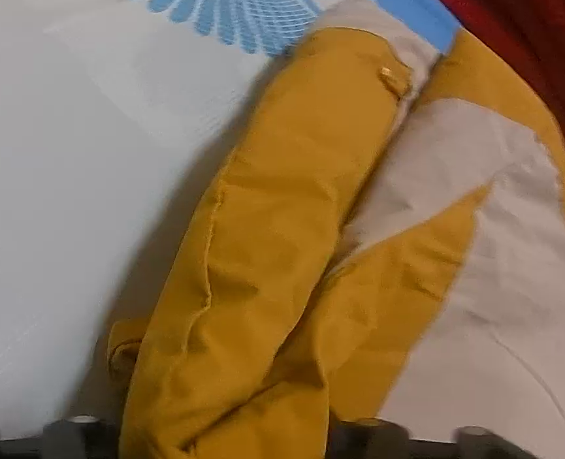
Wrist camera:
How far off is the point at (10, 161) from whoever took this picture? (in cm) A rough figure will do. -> I'd say 16 cm.
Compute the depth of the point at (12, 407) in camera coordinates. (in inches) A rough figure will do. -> Its depth is about 5 in.
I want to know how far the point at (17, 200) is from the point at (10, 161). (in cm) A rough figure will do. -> ~2 cm
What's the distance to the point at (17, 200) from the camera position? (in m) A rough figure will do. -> 0.16 m or so.
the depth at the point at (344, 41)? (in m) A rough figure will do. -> Its depth is about 0.22 m.
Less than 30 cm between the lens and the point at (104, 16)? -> Yes
